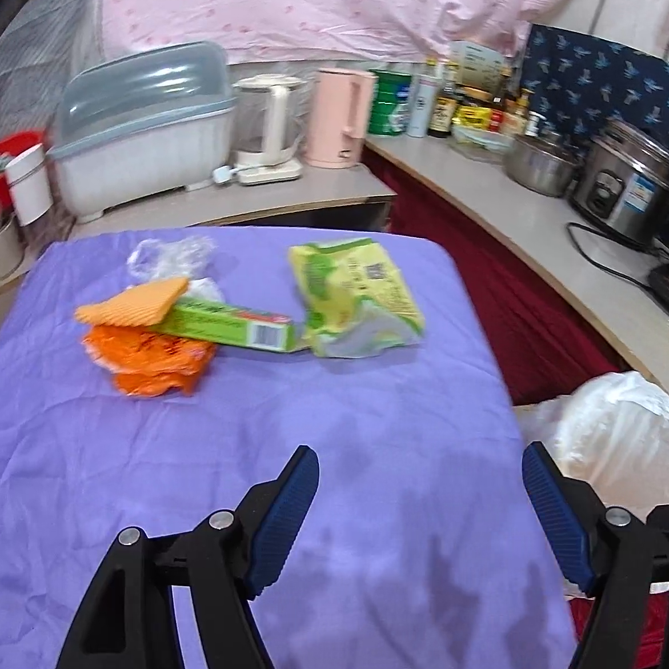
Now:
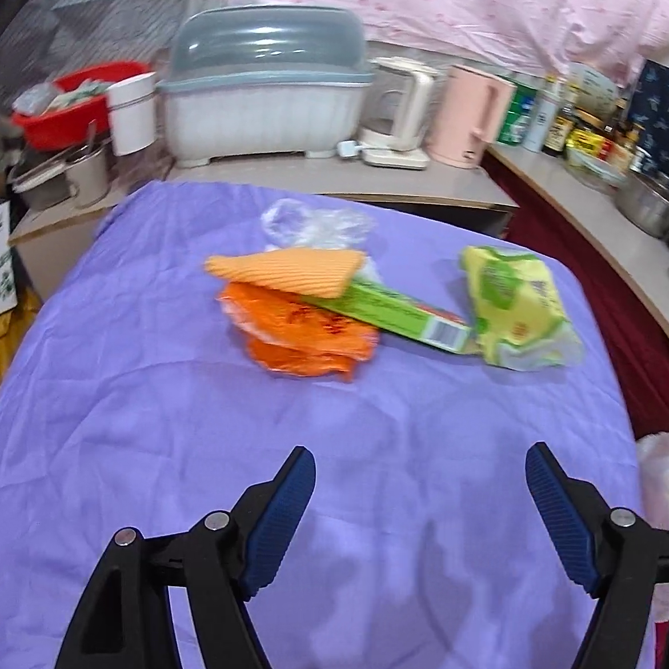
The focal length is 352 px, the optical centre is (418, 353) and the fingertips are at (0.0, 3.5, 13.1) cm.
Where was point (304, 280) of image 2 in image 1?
[134, 313]
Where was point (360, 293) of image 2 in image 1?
[186, 314]
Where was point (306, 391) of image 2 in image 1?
[158, 408]
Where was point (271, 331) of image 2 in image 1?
[120, 361]
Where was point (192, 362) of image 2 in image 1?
[77, 399]
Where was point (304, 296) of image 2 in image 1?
[149, 326]
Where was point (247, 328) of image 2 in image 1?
[101, 362]
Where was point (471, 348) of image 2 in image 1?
[297, 345]
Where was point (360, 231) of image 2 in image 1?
[196, 256]
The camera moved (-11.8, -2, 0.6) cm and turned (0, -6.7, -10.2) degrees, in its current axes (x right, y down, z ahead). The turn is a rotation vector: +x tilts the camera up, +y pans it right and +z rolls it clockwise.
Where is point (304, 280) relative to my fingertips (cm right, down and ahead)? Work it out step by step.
Same point in image 1: (134, 313)
Lens distortion: too large to triangulate
Depth ≈ 24.5 cm
Right of the camera ≈ -8.3 cm
Down from the camera ≈ -5.4 cm
Offset = (right, down, depth) − fingertips = (-8.3, -5.4, 24.5) − (0.0, 3.5, 13.1) = (-8.3, -8.9, 11.4) cm
Between the fingers? no
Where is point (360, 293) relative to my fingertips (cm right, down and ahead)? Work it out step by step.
Same point in image 1: (186, 314)
Lens distortion: too large to triangulate
Depth ≈ 28.3 cm
Right of the camera ≈ -4.8 cm
Down from the camera ≈ -4.9 cm
Offset = (right, down, depth) − fingertips = (-4.8, -4.9, 28.3) − (0.0, 3.5, 13.1) = (-4.8, -8.4, 15.2) cm
Between the fingers? no
